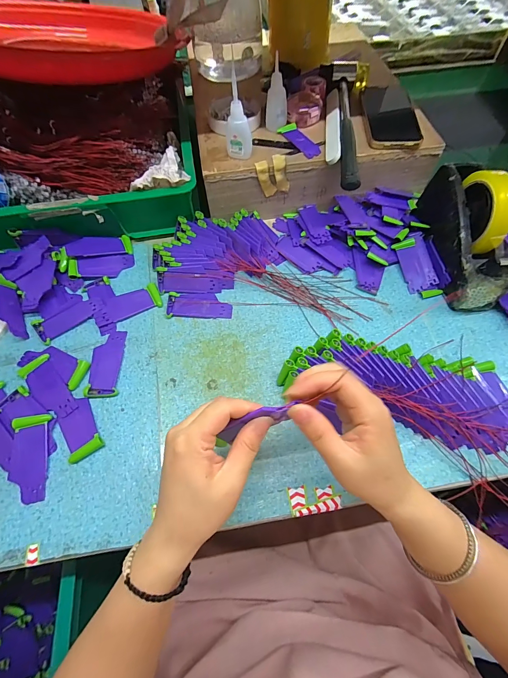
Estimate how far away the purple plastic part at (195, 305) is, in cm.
42.0
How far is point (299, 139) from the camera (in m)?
0.440
